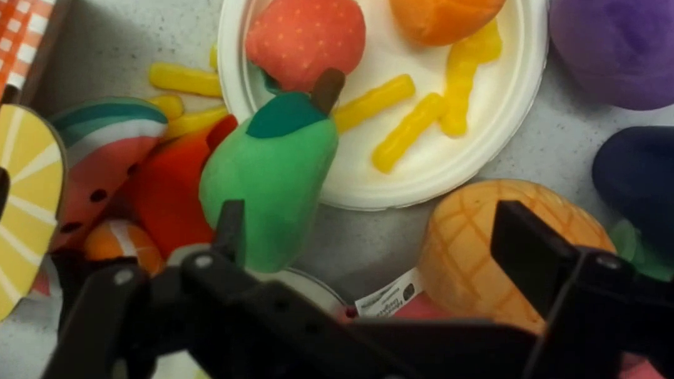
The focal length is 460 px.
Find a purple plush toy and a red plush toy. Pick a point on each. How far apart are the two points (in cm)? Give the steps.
Purple plush toy: pixel (619, 27), depth ≈ 20.4 cm
Red plush toy: pixel (306, 36), depth ≈ 19.8 cm
Offset across the image ≈ 14.0 cm
Depth offset = 20.4 - 19.8 = 0.6 cm
Distance = √(offset across the image² + depth offset²) = √(14.0² + 0.6²) = 14.0 cm
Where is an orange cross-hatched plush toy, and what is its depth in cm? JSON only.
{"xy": [475, 233], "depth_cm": 23.0}
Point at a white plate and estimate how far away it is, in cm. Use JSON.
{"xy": [375, 199], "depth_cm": 26.2}
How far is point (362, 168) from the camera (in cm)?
26.6
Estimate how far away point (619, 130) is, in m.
0.283
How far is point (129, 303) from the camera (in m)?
0.099
